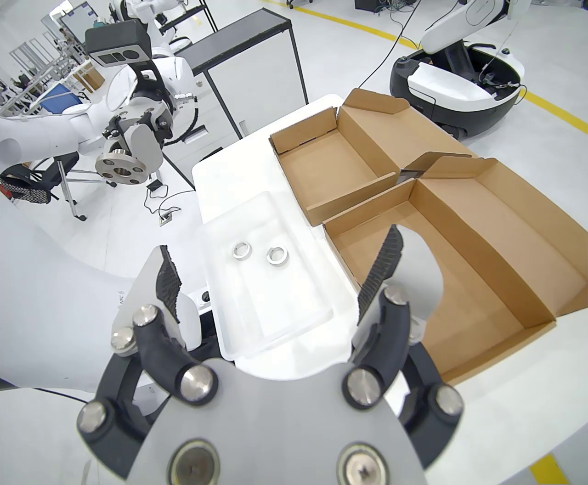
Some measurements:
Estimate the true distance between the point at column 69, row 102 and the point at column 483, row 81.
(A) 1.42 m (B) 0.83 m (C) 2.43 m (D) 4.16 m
(D) 4.16 m

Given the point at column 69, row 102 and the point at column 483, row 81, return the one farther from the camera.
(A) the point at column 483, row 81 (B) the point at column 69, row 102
(B) the point at column 69, row 102

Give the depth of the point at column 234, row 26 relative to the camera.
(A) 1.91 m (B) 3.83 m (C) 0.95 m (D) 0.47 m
(C) 0.95 m

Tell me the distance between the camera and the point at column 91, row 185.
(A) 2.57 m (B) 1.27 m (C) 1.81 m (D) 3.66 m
(A) 2.57 m

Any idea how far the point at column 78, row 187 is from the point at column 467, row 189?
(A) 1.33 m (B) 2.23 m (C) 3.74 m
(C) 3.74 m

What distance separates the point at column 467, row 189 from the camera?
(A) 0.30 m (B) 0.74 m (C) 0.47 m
(C) 0.47 m

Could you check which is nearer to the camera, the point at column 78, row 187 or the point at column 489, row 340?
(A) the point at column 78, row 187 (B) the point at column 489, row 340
(B) the point at column 489, row 340

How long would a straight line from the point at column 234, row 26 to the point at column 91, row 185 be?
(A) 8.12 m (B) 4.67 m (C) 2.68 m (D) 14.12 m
(C) 2.68 m

